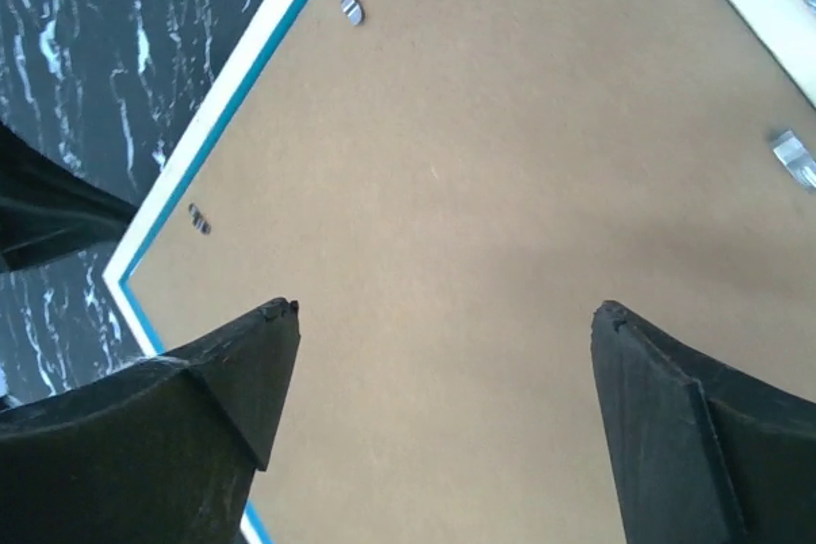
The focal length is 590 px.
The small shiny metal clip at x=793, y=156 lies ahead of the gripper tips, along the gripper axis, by 0.060 metres.
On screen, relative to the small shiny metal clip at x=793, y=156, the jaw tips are lower.
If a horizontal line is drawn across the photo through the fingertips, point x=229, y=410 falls below it.
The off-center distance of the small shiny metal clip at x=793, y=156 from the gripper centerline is 0.114 metres to the right.
